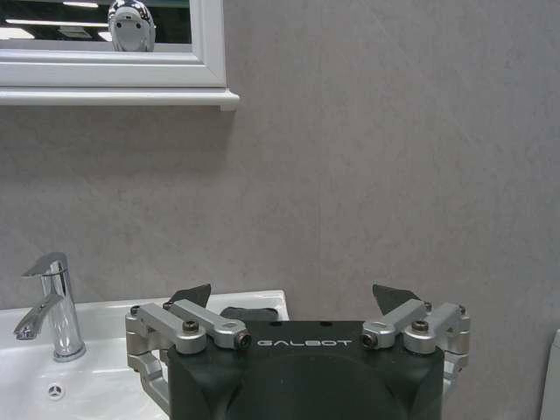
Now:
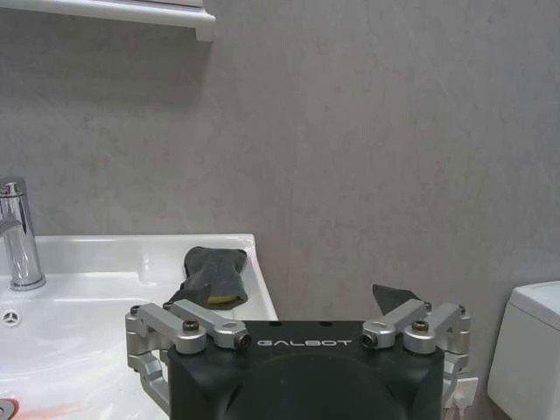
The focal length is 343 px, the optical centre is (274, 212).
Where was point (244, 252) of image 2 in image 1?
[275, 310]
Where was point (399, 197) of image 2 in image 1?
[427, 243]
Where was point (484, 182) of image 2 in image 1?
[514, 222]
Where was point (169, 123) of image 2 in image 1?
[197, 190]
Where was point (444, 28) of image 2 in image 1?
[460, 78]
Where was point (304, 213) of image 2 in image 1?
[333, 265]
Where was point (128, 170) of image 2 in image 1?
[160, 236]
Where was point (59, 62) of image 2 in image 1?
[95, 142]
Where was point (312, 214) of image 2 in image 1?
[341, 266]
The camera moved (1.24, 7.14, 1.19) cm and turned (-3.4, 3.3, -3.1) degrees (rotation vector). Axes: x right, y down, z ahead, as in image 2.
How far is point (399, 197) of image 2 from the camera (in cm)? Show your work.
In image 1: (427, 243)
Lens distortion: small
With the camera's turn undone = (427, 243) rotated by (3.4, -3.3, 3.1) degrees = (402, 230)
Parallax in y = 230 - 197 = 33 px
Pixels from centre = 230 - 212 = 18 px
Depth = (focal length * move down - pixels from centre * move ahead) / parallax = (343 * 7.14 - 18 * 1.19) / 33 = (2449.02 - 21.42) / 33 = 2427.6 / 33 = 73.6 cm
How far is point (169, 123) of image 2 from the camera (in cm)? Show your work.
In image 1: (197, 190)
Lens distortion: small
With the camera's turn undone = (197, 190) rotated by (3.4, -3.3, 3.1) degrees = (177, 164)
Parallax in y = 164 - 123 = 41 px
Pixels from centre = 164 - 212 = -48 px
Depth = (focal length * move down - pixels from centre * move ahead) / parallax = (343 * 7.14 - (-48) * 1.19) / 41 = (2449.02 - (-57.12)) / 41 = 2506.14 / 41 = 61.1 cm
